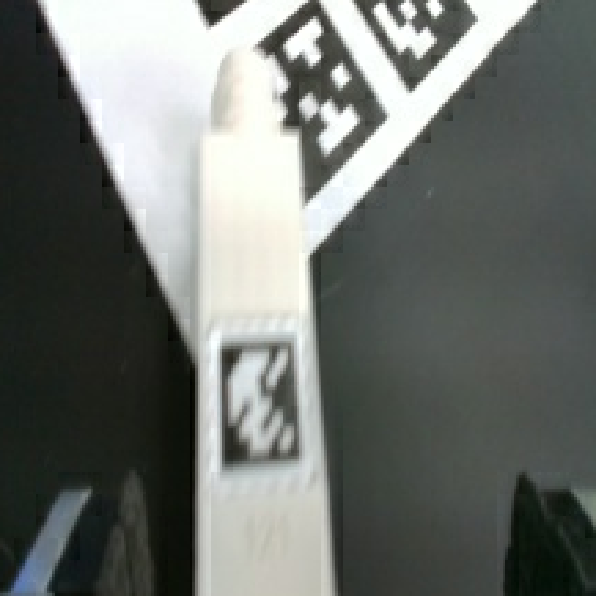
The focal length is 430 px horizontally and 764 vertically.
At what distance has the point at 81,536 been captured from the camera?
0.07 meters

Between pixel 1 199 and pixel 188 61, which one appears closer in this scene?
pixel 1 199

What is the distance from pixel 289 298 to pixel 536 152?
0.13 metres

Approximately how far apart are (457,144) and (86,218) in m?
0.14

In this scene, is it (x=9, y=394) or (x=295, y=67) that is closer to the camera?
(x=9, y=394)

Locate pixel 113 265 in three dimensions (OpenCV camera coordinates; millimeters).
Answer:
(-62, -6, 147)

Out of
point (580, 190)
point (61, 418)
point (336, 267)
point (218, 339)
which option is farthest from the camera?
point (580, 190)

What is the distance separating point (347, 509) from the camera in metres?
0.13

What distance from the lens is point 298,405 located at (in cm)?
10.6

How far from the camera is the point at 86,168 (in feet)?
0.51

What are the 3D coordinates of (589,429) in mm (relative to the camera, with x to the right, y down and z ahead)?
(101, 26, 150)

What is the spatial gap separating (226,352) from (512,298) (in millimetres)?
112

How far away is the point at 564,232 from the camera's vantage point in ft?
0.57

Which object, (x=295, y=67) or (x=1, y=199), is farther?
(x=295, y=67)

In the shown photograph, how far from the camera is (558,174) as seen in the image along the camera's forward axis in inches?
7.21

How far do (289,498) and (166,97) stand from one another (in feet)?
0.36

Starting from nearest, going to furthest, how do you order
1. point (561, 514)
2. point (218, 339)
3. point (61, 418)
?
point (561, 514) → point (218, 339) → point (61, 418)

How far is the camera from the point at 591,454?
147 mm

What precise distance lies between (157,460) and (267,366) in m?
0.04

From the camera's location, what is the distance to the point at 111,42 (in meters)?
0.17

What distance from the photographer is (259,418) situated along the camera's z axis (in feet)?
0.34

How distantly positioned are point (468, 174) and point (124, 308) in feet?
0.44

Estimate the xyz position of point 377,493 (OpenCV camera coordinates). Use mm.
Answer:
(25, 34, 134)
